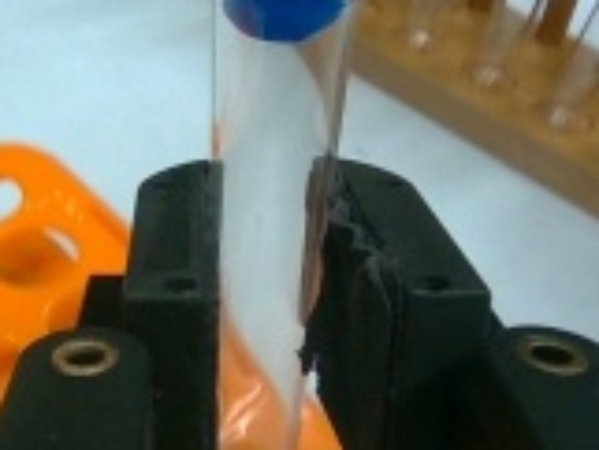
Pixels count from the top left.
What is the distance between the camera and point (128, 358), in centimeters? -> 7.0 cm.
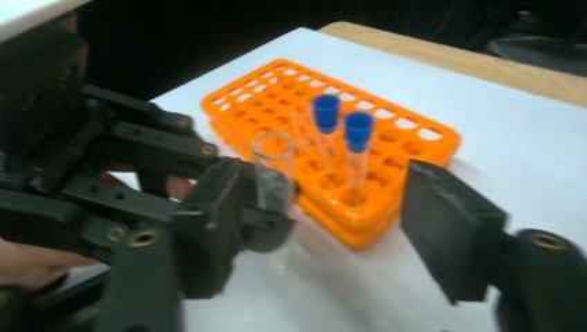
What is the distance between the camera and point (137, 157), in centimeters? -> 14.4 cm.
